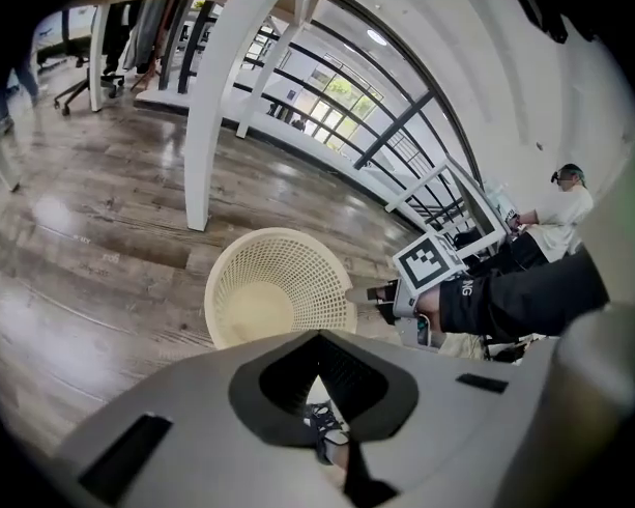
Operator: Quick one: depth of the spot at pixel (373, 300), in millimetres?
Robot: 246 millimetres
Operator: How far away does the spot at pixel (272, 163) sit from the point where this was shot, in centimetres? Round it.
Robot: 80 centimetres
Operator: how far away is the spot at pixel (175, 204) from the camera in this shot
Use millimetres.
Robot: 417 millimetres
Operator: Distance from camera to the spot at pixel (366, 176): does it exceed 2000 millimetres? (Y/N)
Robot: N
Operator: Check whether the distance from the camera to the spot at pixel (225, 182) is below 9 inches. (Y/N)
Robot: N
